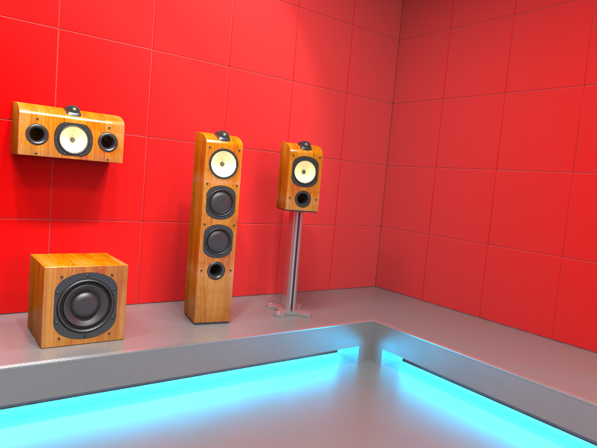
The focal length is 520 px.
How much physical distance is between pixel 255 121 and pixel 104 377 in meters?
1.89

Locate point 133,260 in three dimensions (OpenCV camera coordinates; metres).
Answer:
(-0.98, 0.22, 3.06)

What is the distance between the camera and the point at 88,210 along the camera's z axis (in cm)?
288

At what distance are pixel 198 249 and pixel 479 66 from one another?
2.28 metres

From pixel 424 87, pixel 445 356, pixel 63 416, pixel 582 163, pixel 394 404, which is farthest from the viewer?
pixel 424 87

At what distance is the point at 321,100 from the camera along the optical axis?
375 cm

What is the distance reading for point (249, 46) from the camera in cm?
335

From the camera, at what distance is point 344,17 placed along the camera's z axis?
12.4ft

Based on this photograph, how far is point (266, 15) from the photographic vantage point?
340 cm

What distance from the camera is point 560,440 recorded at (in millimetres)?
2346

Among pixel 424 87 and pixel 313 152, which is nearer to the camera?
pixel 313 152

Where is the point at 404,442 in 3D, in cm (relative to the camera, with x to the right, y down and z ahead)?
(45, 93, 220)

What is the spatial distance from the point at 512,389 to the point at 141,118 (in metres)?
2.44

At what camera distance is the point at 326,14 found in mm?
3683

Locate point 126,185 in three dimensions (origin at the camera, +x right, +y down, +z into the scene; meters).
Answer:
(-0.99, -0.22, 2.99)

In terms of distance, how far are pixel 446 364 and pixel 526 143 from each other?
4.93 feet

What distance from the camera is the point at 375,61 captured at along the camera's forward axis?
158 inches

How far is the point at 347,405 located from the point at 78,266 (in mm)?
1417

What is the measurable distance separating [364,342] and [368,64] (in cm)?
211

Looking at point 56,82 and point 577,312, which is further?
point 577,312

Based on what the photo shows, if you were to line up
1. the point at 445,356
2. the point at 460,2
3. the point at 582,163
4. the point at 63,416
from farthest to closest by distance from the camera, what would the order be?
the point at 460,2 > the point at 582,163 > the point at 445,356 > the point at 63,416

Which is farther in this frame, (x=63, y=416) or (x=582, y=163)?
(x=582, y=163)

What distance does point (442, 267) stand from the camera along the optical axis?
3.75 metres
